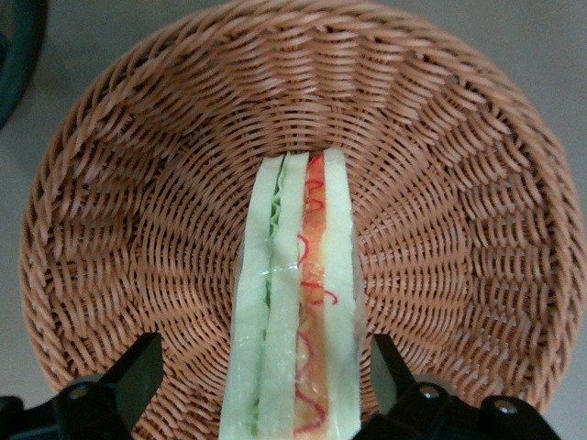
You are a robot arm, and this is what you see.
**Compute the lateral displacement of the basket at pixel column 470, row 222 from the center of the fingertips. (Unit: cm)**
12 to the right

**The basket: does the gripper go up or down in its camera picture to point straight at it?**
up

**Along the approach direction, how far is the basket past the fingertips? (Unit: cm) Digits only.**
6

